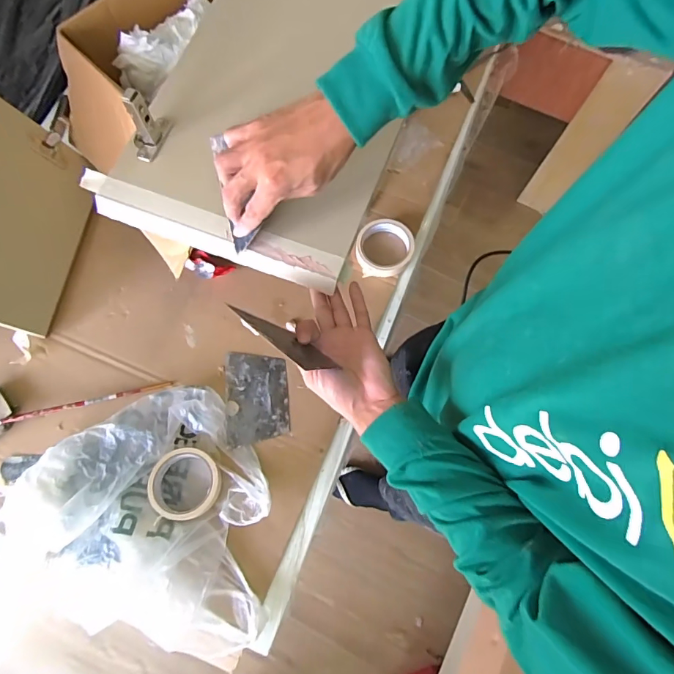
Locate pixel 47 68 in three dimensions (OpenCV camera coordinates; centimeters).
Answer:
(-51.9, -48.1, 76.5)

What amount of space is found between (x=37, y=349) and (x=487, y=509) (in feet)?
2.248

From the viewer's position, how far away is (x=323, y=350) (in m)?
0.496

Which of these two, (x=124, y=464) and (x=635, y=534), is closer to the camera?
(x=635, y=534)

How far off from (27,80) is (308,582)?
53.45 inches

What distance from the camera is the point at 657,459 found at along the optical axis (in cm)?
20.4

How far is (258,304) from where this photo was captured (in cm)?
69.3

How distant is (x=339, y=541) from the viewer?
1.281m

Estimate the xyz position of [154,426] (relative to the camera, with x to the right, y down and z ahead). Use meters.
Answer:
(-0.270, 0.132, 0.633)

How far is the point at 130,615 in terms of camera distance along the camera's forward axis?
54.1cm

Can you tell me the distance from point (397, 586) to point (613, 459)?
1241 millimetres

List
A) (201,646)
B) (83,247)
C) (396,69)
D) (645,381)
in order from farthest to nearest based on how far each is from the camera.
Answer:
(83,247) → (201,646) → (396,69) → (645,381)

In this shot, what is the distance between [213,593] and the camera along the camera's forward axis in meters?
0.578

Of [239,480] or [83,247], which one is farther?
[83,247]

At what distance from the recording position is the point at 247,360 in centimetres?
67.1

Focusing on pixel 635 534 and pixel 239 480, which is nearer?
pixel 635 534

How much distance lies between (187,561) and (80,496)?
167 millimetres

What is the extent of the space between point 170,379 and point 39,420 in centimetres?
20.6

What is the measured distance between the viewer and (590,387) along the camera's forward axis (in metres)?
0.251

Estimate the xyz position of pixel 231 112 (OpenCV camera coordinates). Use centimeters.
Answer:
(-13.3, -28.3, 53.8)

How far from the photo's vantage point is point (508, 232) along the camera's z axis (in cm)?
159.1

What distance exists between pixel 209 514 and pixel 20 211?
534mm

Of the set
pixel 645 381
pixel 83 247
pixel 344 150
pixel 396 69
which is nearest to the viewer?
pixel 645 381
